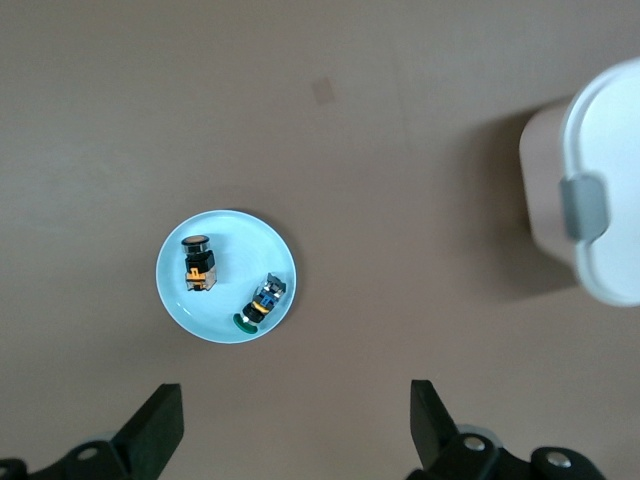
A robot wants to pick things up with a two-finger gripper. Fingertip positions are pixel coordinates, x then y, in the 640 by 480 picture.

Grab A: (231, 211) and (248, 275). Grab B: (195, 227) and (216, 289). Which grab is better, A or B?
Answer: B

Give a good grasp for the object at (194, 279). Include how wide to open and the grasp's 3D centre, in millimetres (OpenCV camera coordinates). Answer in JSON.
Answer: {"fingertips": [[182, 261], [223, 259]], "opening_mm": 54, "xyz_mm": [-160, 21, 516]}

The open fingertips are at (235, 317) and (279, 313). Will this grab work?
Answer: No

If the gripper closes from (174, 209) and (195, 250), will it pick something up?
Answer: No

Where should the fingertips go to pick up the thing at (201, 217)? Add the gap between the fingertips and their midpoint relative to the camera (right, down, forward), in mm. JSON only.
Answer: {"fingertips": [[247, 290], [289, 318]], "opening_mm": 70, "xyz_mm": [-74, 83, 534]}

